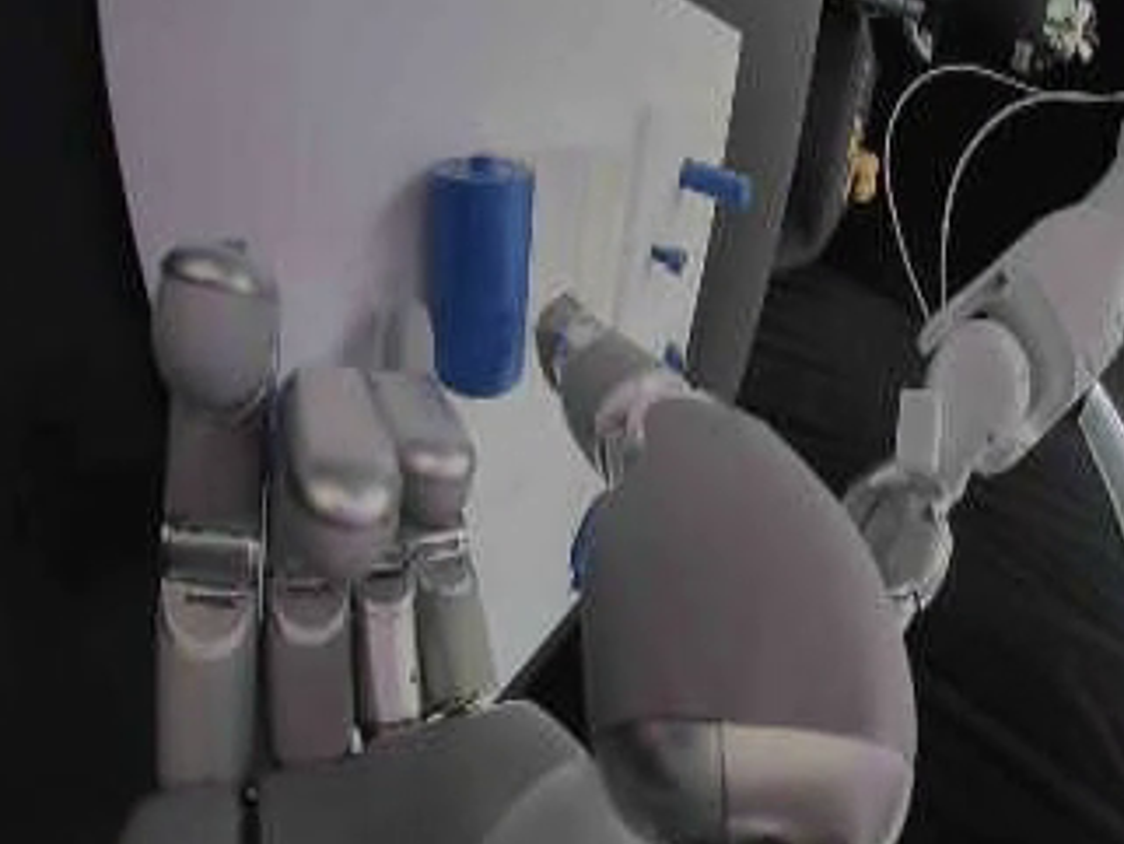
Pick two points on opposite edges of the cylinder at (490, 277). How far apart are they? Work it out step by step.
True span ≈ 3.2 cm
Endpoints: (427, 274), (531, 279)
Span in the image = sqrt((531 - 427)^2 + (279 - 274)^2) = 104 px
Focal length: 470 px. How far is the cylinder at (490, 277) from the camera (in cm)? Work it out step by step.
Depth = focal length * true span / span in the image = 470 * 3.2 / 104 = 14.5 cm
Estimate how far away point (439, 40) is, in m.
0.123
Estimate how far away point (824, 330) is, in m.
1.850
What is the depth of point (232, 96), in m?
0.090
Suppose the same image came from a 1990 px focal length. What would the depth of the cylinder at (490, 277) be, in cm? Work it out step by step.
Depth = focal length * true span / span in the image = 1990 * 3.2 / 104 = 61.2 cm
